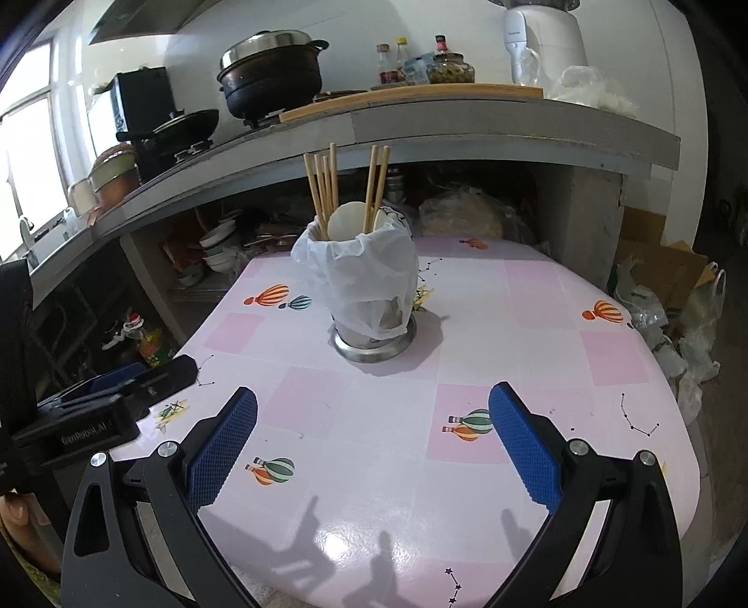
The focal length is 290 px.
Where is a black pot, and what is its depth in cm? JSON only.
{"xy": [263, 83], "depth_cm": 49.5}
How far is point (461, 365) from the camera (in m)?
0.333
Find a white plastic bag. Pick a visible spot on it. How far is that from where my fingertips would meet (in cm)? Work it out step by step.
Where the fingertips would meet: at (372, 388), depth ≈ 12.9 cm
White plastic bag: at (364, 277), depth ≈ 27.6 cm
Forward = object depth − fingertip depth = 27.6 − 12.9 = 14.7 cm
Right of the fingertips ≈ -0.7 cm
Down from the fingertips ≈ -6.7 cm
Total distance = √(forward² + right² + down²) = √(14.7² + (-0.7)² + (-6.7)²) = 16.2 cm
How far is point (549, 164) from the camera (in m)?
0.486
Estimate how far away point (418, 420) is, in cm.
28.8
